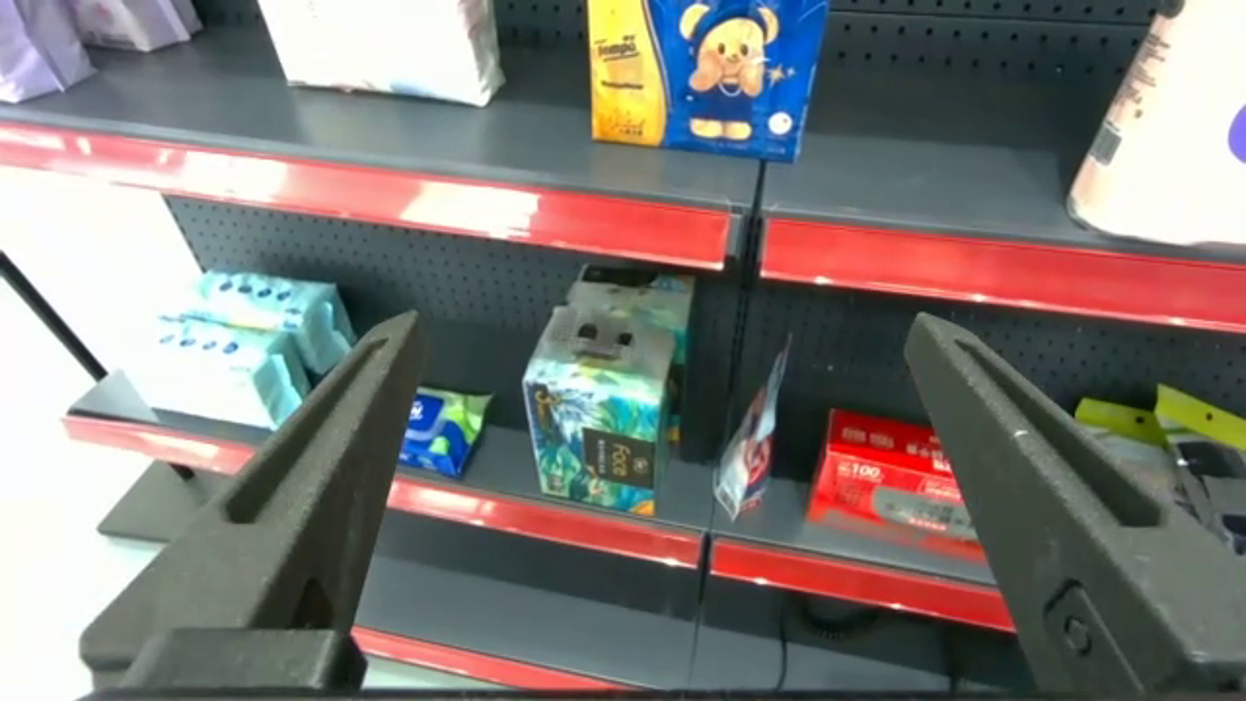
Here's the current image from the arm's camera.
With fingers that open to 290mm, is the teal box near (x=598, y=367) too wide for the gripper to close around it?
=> No
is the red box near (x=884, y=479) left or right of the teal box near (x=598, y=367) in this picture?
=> Right
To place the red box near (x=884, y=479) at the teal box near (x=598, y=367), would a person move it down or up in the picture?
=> Up
